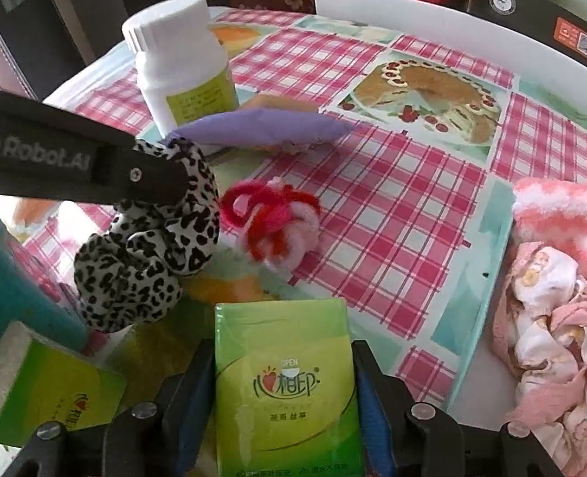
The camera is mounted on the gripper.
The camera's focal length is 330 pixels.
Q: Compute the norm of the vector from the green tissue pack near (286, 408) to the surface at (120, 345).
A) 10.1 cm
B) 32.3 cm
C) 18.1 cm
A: A
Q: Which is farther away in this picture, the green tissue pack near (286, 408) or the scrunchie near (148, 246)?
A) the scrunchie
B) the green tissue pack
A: A
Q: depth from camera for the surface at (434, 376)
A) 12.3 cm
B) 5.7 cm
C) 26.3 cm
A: A
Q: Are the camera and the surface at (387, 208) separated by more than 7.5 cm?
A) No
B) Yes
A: B
